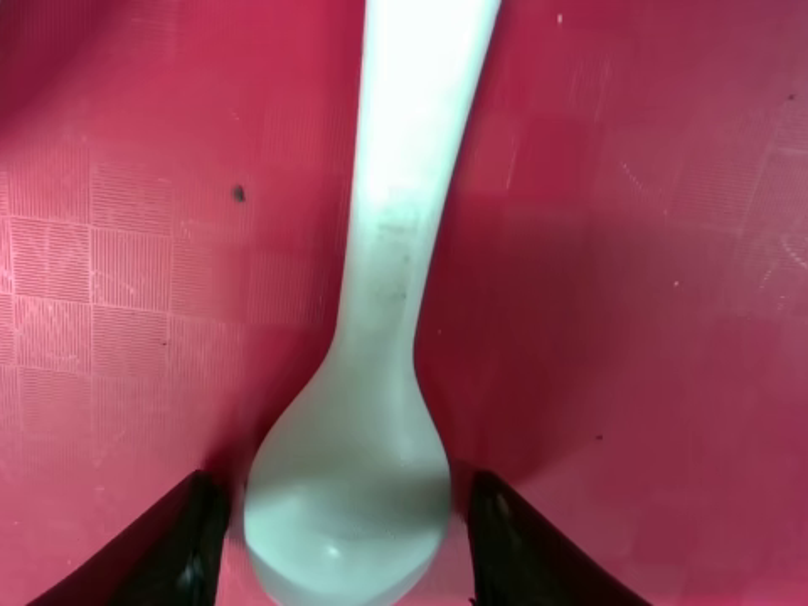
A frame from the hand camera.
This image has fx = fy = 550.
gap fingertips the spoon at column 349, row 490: 6 millimetres
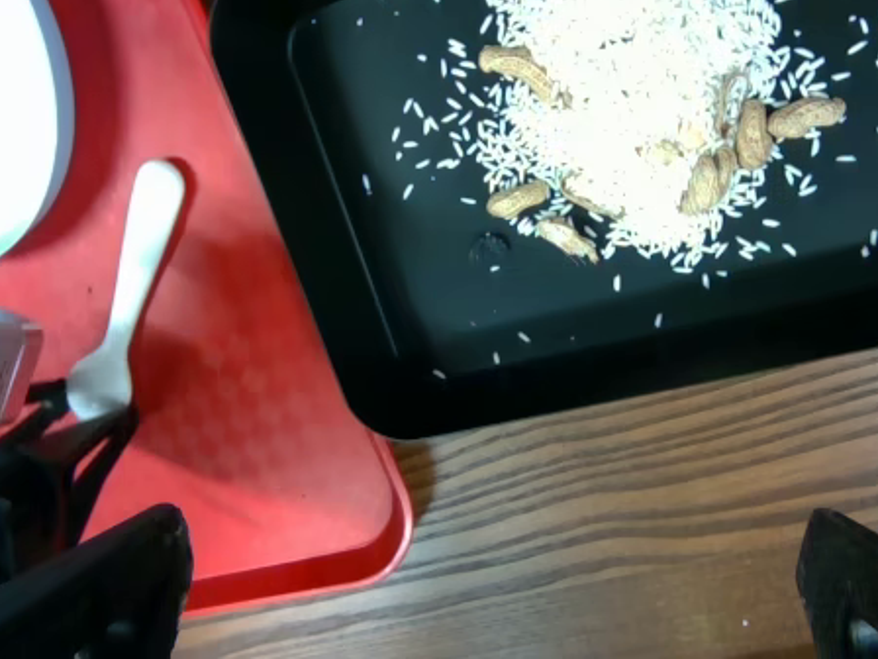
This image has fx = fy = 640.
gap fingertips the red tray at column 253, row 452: 263 millimetres
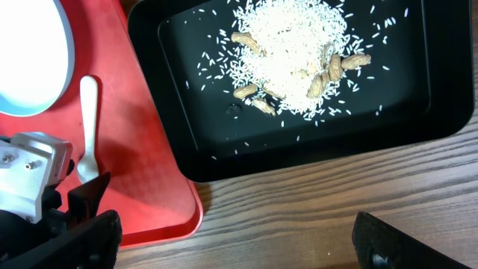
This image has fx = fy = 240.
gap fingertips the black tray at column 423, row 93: 236 millimetres
